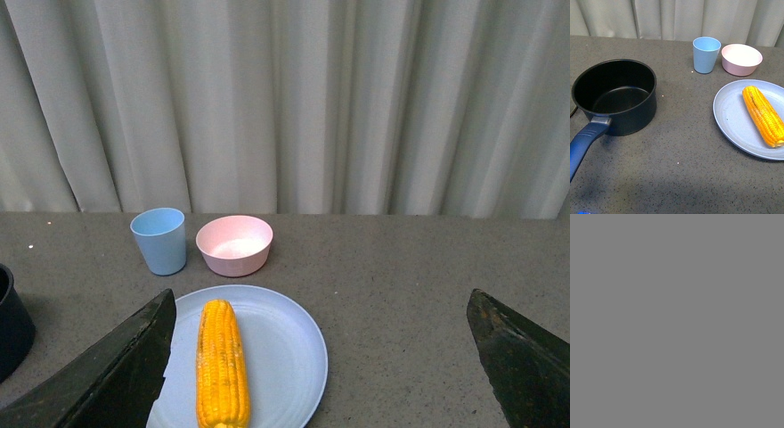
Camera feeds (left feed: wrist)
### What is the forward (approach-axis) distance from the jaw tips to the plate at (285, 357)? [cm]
19.5 centimetres.

